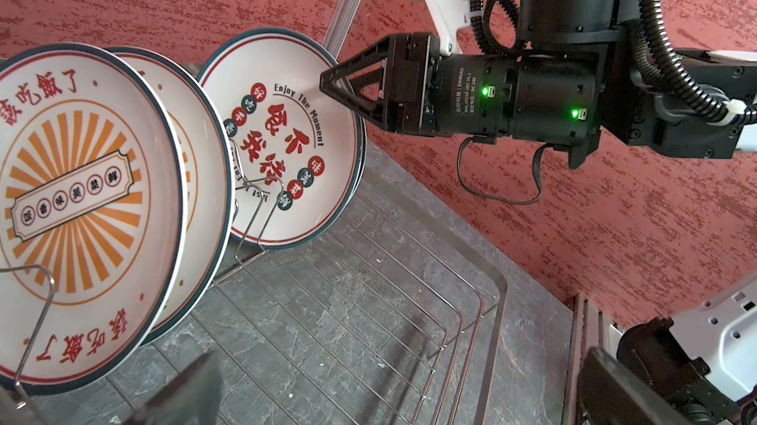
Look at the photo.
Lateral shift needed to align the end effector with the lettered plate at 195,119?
12.6 cm to the left.
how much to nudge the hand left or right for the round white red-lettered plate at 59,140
From here, 20.4 cm to the left.
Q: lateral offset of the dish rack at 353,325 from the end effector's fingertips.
4.6 cm to the left or so.
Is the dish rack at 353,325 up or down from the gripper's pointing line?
It's down.
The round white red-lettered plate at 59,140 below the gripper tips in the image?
No.
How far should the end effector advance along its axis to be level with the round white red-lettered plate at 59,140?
14.2 cm.
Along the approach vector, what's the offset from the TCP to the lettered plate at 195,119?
Approximately 15.4 cm.
